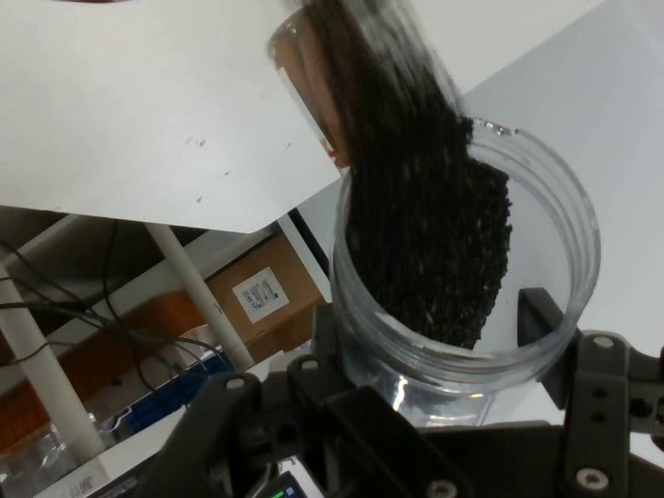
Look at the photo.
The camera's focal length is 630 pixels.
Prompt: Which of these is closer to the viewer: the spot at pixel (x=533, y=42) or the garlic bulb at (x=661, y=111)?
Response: Garlic bulb not visible

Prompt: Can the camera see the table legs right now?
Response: Yep

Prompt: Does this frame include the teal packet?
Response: Nope

